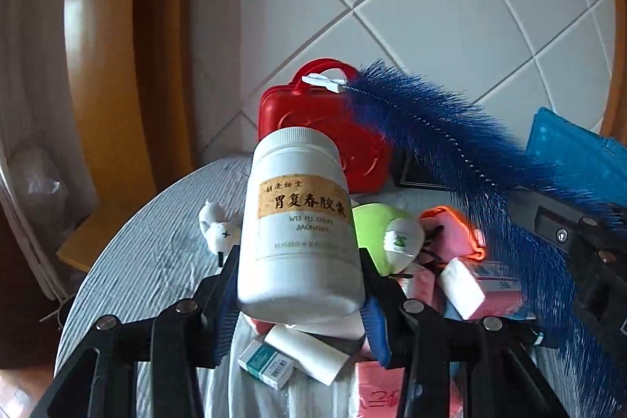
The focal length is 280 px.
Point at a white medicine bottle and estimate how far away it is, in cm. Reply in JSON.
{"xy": [300, 225], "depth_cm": 8.8}
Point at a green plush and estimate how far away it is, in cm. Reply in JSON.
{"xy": [377, 227], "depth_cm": 32.2}
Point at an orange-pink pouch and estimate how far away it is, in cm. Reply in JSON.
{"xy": [455, 229], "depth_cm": 34.4}
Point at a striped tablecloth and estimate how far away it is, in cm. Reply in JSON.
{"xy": [153, 283], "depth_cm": 39.6}
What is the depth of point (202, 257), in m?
0.460
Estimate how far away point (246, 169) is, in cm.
74.1
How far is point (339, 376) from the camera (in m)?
0.287
